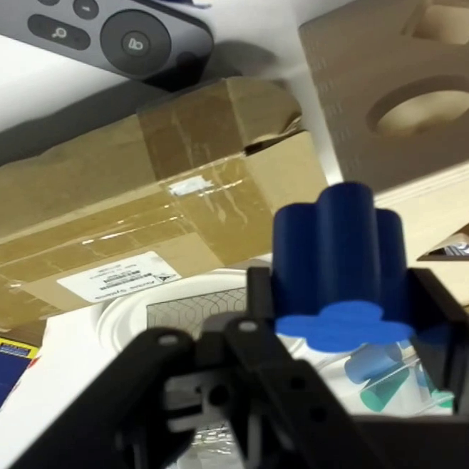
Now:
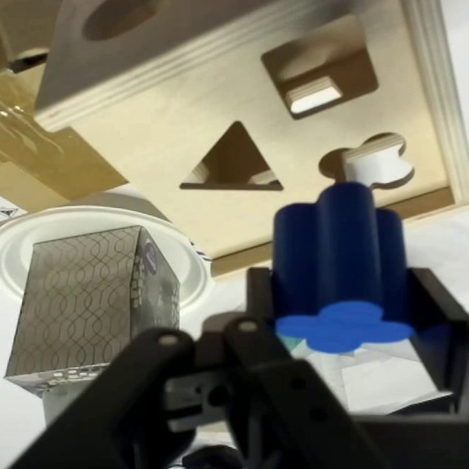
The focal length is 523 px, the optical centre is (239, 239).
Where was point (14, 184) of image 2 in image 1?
[186, 253]
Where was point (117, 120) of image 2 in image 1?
[401, 204]
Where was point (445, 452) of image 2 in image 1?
on the gripper
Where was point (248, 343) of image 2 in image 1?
on the gripper
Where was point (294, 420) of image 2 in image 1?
on the gripper
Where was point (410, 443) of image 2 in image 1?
on the gripper
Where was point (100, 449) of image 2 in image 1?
on the gripper
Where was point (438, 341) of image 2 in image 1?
on the gripper
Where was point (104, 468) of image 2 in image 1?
on the gripper
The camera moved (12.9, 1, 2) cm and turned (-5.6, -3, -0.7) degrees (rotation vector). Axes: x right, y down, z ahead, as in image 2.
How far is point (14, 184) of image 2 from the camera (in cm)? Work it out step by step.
Same point in image 1: (186, 253)
Lens distortion: small
With the camera's turn undone = (186, 253) rotated by (5.6, 3, 0.7) degrees = (214, 201)
Shift in x = 214 − 14 = 200 px
Pixels from centre = 214 − 239 = -25 px
Depth = (focal length × move right − pixels from centre × move ahead) ÷ shift = (523 × 12.9 − (-25) × 2) ÷ 200 = (6746.7 − (-50)) ÷ 200 = 6796.7 ÷ 200 = 34.0 cm
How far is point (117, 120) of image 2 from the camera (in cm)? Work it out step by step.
Same point in image 1: (401, 204)
Lens distortion: small
With the camera's turn undone = (401, 204) rotated by (5.6, 3, 0.7) degrees = (434, 153)
Shift in x = 434 − 117 = 317 px
Pixels from centre = 434 − 239 = 195 px
Depth = (focal length × move right − pixels from centre × move ahead) ÷ shift = (523 × 12.9 − 195 × 2) ÷ 317 = (6746.7 − 390) ÷ 317 = 6356.7 ÷ 317 = 20.1 cm
